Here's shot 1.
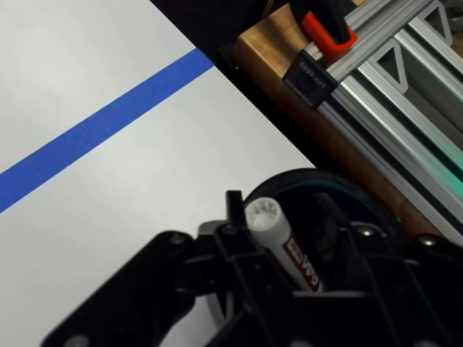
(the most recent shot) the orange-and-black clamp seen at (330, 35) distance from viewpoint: 26.3 cm.
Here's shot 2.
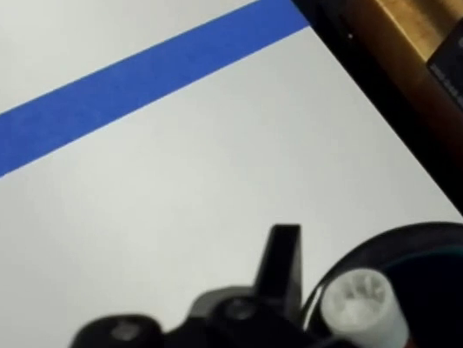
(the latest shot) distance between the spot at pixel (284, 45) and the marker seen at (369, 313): 18.2 cm.
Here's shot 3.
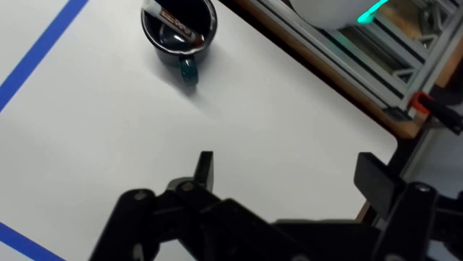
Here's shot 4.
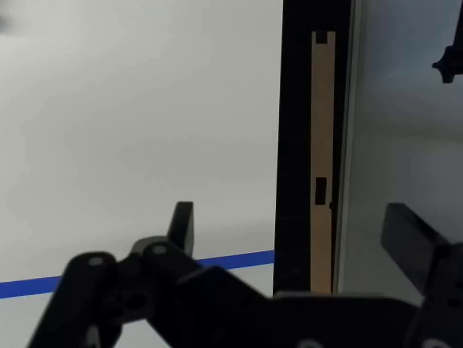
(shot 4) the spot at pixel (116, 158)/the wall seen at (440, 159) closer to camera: The spot at pixel (116, 158).
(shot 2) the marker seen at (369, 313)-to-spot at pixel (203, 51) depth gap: 14.6 cm.
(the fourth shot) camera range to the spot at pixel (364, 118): 128.0 cm.
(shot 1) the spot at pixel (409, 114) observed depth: 27.0 cm.
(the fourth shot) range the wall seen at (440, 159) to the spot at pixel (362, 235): 44.7 cm.
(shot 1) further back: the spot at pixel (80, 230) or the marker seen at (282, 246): The spot at pixel (80, 230).
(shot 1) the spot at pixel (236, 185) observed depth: 28.1 cm.
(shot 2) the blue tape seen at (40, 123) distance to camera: 27.4 cm.
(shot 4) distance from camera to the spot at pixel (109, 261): 10.7 cm.
